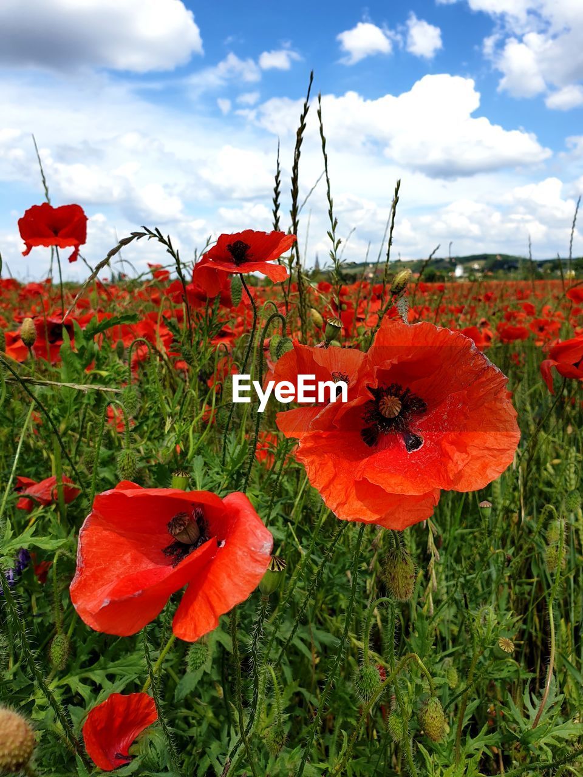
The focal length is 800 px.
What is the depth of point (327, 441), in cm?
27.0
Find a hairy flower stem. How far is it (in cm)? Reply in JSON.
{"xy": [552, 626], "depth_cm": 36.4}
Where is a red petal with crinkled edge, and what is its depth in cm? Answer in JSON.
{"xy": [226, 571], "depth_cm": 22.2}
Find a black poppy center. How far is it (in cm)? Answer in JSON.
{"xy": [393, 416], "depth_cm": 29.3}
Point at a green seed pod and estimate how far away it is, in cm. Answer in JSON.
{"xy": [399, 573], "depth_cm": 30.1}
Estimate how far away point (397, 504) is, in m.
0.250
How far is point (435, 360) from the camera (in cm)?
27.9
